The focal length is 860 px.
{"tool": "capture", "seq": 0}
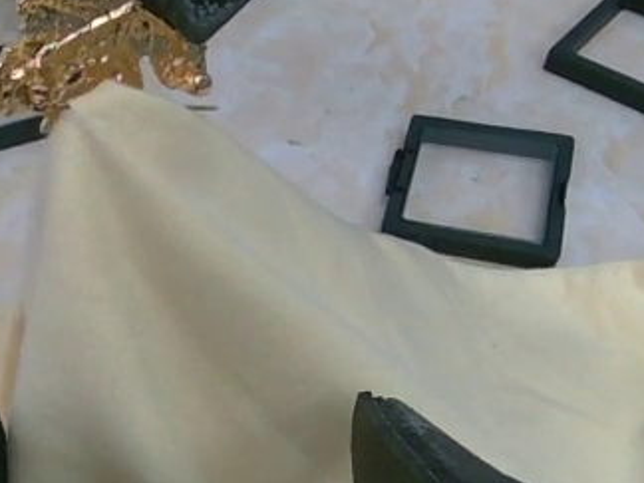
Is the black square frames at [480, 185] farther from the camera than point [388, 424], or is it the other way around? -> The black square frames at [480, 185].
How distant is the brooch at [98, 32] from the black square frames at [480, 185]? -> 28.4 centimeters.
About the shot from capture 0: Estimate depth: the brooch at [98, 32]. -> 12.1 centimeters.
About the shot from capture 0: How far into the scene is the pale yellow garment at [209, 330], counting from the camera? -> 13.1 centimeters.
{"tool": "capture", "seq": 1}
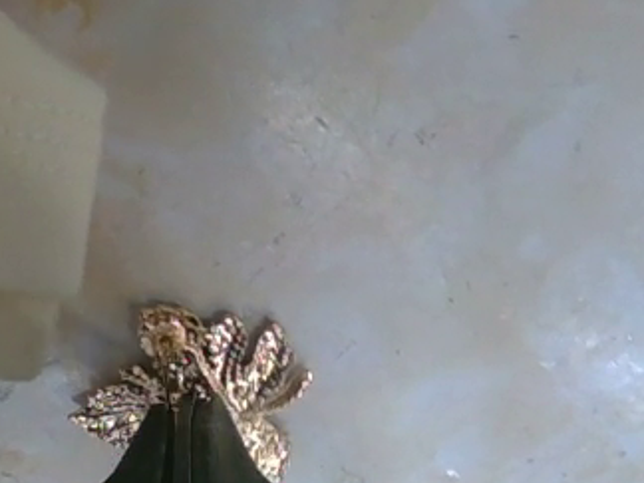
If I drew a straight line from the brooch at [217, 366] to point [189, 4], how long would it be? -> 6.1 centimeters.
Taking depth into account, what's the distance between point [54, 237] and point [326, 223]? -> 5.6 centimeters.
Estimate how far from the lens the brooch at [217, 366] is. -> 14.9 centimeters.
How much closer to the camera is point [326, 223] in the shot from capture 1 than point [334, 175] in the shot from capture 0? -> 24.7 centimeters.
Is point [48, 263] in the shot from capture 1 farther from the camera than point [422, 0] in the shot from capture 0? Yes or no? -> No.
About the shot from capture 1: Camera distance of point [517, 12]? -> 13.8 centimeters.
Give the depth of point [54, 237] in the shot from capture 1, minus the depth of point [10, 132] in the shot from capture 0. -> -30.3 centimeters.
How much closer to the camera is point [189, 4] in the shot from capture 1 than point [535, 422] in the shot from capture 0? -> 18.3 centimeters.
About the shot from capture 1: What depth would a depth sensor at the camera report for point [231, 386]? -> 15.2 centimeters.
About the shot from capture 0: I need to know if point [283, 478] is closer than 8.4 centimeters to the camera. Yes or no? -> No.
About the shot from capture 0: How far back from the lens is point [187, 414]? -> 13.3 centimeters.
